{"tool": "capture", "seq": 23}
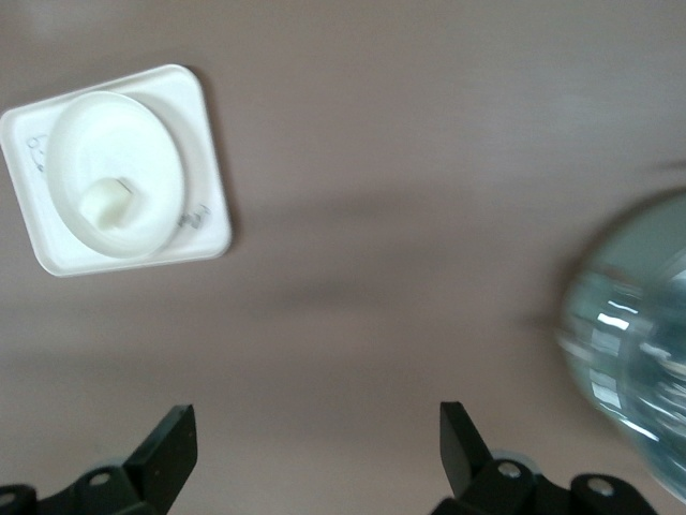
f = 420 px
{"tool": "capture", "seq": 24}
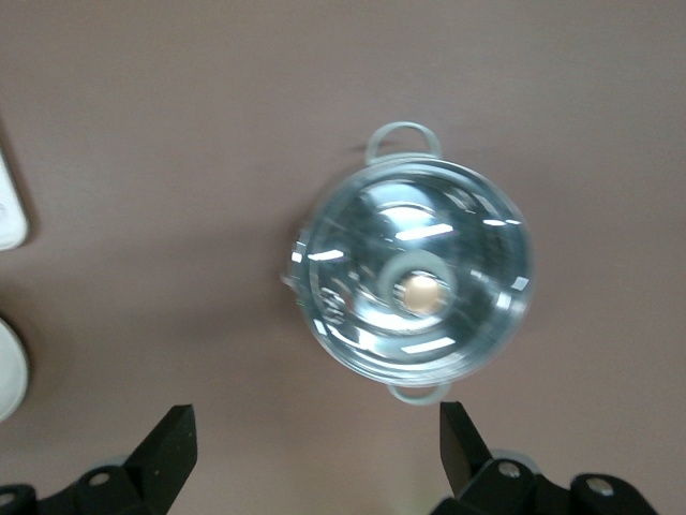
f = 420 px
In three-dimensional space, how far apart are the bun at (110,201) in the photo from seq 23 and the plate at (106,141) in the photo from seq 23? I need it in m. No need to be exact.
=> About 0.07 m apart.
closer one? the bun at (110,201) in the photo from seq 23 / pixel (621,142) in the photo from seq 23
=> That's pixel (621,142) in the photo from seq 23.
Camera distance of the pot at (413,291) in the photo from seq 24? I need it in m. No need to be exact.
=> Close to 0.39 m.
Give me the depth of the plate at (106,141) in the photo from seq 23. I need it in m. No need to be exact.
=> Depth: 0.49 m.
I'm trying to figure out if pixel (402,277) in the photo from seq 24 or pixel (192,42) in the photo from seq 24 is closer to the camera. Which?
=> Pixel (402,277) in the photo from seq 24 is closer.
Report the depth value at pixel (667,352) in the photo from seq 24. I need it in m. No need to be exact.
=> That's 0.58 m.
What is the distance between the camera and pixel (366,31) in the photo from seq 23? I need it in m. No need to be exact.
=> Looks like 0.40 m.
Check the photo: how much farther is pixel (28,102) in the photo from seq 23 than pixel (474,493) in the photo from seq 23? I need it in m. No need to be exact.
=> Around 0.43 m deeper.
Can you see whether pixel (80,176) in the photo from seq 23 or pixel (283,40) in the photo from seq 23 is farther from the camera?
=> Pixel (80,176) in the photo from seq 23 lies farther out.
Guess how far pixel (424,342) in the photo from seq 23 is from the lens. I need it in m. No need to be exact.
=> Depth: 0.46 m.
